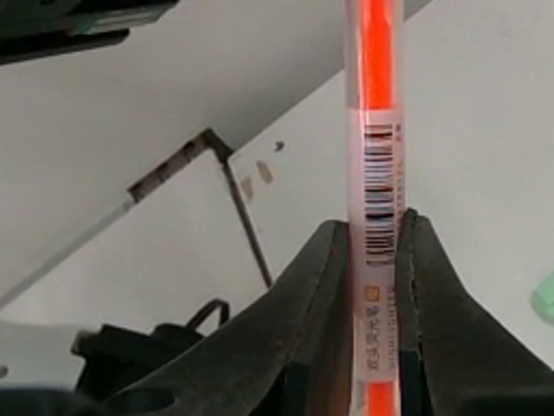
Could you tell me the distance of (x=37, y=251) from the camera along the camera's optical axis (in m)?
0.806

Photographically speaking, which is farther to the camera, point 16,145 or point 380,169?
point 16,145

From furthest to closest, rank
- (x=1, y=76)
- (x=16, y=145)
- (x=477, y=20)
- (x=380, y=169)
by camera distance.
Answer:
1. (x=16, y=145)
2. (x=1, y=76)
3. (x=477, y=20)
4. (x=380, y=169)

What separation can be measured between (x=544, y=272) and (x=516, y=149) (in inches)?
3.80

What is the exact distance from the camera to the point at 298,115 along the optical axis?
706 mm

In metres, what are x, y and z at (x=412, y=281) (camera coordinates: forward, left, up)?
(0.111, -0.018, -0.009)

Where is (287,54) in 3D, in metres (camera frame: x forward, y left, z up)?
(0.732, -0.010, 0.132)

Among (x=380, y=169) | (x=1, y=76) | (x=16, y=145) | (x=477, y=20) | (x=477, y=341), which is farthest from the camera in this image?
(x=16, y=145)

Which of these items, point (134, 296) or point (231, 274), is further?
point (134, 296)

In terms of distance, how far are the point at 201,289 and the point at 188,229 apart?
67mm

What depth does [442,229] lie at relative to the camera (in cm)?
55.0

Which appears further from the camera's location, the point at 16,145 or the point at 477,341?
the point at 16,145

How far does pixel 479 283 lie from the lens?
51.0cm

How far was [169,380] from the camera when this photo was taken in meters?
0.085

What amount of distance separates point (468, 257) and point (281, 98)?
11.47 inches

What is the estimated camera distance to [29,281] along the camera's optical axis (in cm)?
81.6

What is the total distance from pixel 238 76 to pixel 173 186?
0.358 ft

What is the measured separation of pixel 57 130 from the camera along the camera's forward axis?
2.391 feet

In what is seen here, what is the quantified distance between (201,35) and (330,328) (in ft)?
2.048

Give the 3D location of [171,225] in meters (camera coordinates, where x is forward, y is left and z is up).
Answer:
(0.723, 0.084, -0.013)

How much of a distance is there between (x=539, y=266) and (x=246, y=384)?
43.8cm

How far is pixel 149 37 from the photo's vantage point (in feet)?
2.272

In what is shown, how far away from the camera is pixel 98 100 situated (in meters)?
0.720
